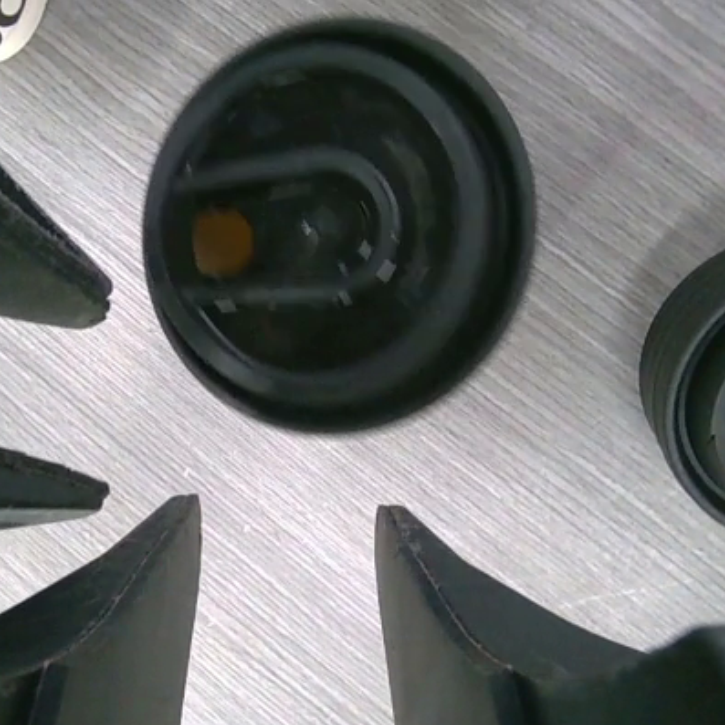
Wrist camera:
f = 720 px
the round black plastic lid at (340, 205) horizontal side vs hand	Right
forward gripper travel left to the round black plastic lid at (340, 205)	1.8 inches
